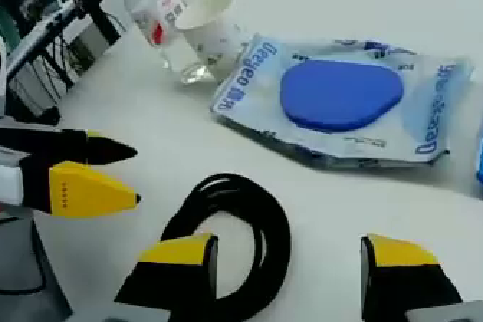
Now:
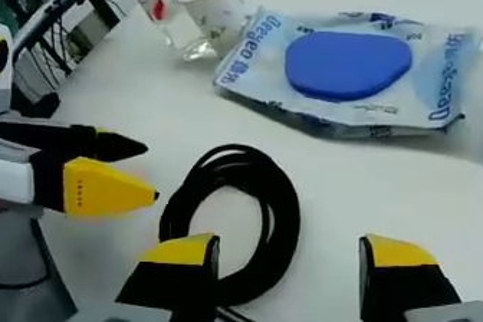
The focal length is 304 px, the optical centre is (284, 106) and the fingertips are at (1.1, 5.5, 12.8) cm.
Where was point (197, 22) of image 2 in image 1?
[194, 48]
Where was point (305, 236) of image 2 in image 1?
[297, 260]
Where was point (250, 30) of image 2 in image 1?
[247, 57]
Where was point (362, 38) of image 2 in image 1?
[356, 67]
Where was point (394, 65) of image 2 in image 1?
[385, 96]
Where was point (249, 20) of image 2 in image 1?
[245, 47]
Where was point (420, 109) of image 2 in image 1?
[408, 143]
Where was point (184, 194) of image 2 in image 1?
[182, 219]
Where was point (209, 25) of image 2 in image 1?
[206, 52]
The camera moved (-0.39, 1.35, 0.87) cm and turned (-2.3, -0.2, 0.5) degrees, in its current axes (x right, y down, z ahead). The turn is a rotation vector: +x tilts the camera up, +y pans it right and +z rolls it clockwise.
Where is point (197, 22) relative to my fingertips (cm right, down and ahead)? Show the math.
Same point in image 1: (194, 48)
Lens distortion: too large to triangulate
Estimated depth ≈ 28.3 cm
Right of the camera ≈ -8.6 cm
Down from the camera ≈ -8.3 cm
From the fingertips = (right, down, depth) - fingertips = (-8.6, -8.3, 28.3) - (1.1, 5.5, 12.8) = (-9.7, -13.8, 15.5) cm
Between the fingers? no
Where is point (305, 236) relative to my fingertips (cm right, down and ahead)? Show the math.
Same point in image 1: (297, 260)
Lens distortion: too large to triangulate
Estimated depth ≈ 16.5 cm
Right of the camera ≈ 1.2 cm
Down from the camera ≈ 7.6 cm
From the fingertips = (right, down, depth) - fingertips = (1.2, 7.6, 16.5) - (1.1, 5.5, 12.8) = (0.1, 2.1, 3.7) cm
Between the fingers? no
